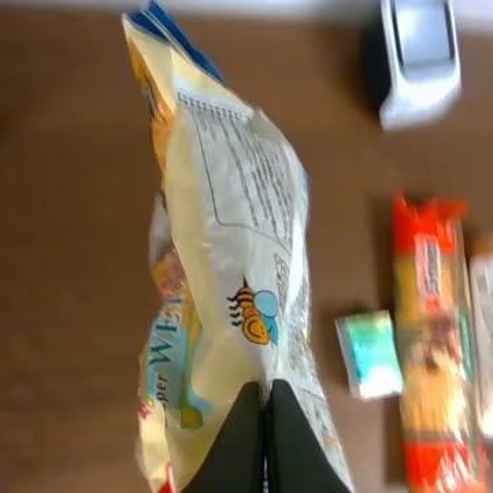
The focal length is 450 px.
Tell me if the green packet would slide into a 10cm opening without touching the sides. Yes
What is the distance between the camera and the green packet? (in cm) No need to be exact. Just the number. 44
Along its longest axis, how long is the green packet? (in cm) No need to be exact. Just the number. 8
